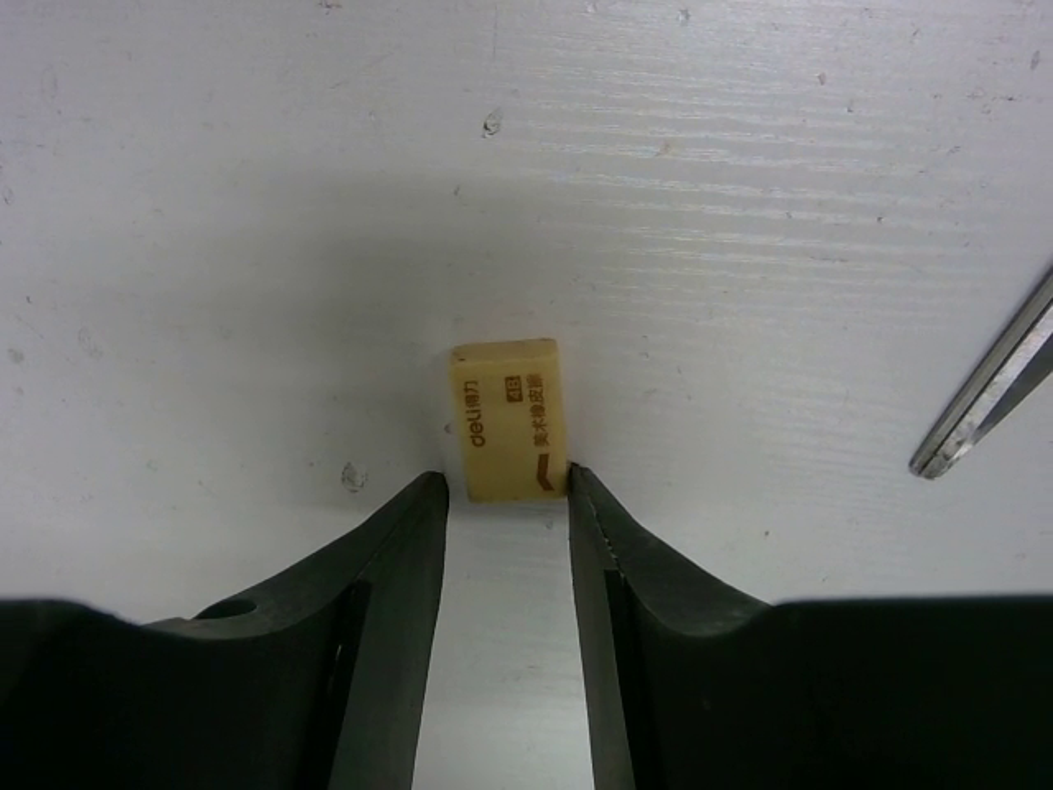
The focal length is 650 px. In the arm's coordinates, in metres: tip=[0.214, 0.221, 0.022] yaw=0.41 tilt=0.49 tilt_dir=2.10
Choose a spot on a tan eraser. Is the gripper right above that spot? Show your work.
Tan eraser: pixel (505, 382)
Spot straight below the gripper: (506, 483)
Error right in the picture ≈ 0.001 m
Error up in the picture ≈ 0.026 m
Picture right, in the arm's axes = (cos(yaw), sin(yaw)) = (cos(0.41), sin(0.41)) = (0.917, 0.399)
Picture up, in the arm's axes = (-sin(yaw), cos(yaw)) = (-0.399, 0.917)
Move = error right × picture right + error up × picture up = 0.001 × (0.917, 0.399) + 0.026 × (-0.399, 0.917) = (-0.009, 0.024) m
Goal = tip + move = (0.214, 0.221) + (-0.009, 0.024) = (0.205, 0.245) m
Length of the move = √((-0.009)² + 0.024²) = 0.026 m
Lined up (within 0.02 m)? 0.026 ≥ 0.02, so no
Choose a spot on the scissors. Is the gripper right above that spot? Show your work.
Scissors: pixel (1017, 361)
Spot straight below the gripper: (506, 483)
Error right in the picture ≈ 0.108 m
Error up in the picture ≈ 0.028 m
Picture right, in the arm's axes = (cos(yaw), sin(yaw)) = (cos(0.41), sin(0.41)) = (0.917, 0.399)
Picture up, in the arm's axes = (-sin(yaw), cos(yaw)) = (-0.399, 0.917)
Move = error right × picture right + error up × picture up = 0.108 × (0.917, 0.399) + 0.028 × (-0.399, 0.917) = (0.088, 0.069) m
Goal = tip + move = (0.214, 0.221) + (0.088, 0.069) = (0.302, 0.290) m
Length of the move = √(0.088² + 0.069²) = 0.112 m
Lined up (within 0.02 m)? 0.112 ≥ 0.02, so no
